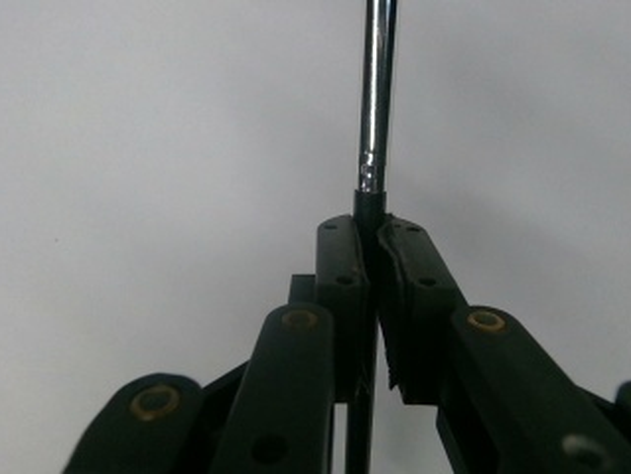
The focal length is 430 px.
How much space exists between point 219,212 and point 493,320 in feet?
0.37

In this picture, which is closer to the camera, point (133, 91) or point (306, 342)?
point (306, 342)

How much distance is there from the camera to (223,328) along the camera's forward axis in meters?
0.16

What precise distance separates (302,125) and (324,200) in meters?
0.03

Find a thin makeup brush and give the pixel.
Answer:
[377, 93]

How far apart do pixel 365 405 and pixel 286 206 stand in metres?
0.08

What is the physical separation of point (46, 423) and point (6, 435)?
0.02m

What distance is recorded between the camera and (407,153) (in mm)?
148

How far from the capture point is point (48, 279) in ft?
0.57

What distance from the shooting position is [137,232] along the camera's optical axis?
167mm

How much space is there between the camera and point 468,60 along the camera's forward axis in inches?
5.65

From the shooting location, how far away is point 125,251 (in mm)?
168

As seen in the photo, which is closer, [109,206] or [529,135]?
[529,135]

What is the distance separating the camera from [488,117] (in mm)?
143

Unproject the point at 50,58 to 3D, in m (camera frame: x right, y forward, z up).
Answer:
(-0.103, 0.169, 0.070)

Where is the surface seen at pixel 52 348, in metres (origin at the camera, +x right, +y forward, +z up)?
(-0.106, 0.175, -0.045)

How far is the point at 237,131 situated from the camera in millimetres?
158

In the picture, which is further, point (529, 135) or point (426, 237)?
point (529, 135)
